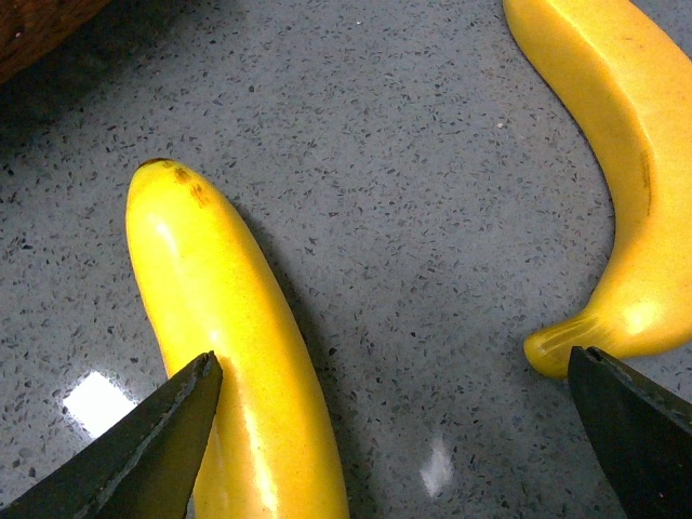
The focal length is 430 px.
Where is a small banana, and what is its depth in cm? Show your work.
Pixel: (212, 296)
Edges: (164, 360), (296, 327)
Apparent size = √((296 - 164)² + (360 - 327)²) = 136 px
Actual size ≈ 3.6 cm
Distance = focal length · actual size / apparent size = 430 · 3.6 / 136 = 11.4 cm
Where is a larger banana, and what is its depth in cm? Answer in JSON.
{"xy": [613, 67], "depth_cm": 16.1}
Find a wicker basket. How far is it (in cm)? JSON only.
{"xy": [35, 26], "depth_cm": 15.1}
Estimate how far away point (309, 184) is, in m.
0.167
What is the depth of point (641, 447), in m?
0.078
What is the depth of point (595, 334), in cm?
13.1
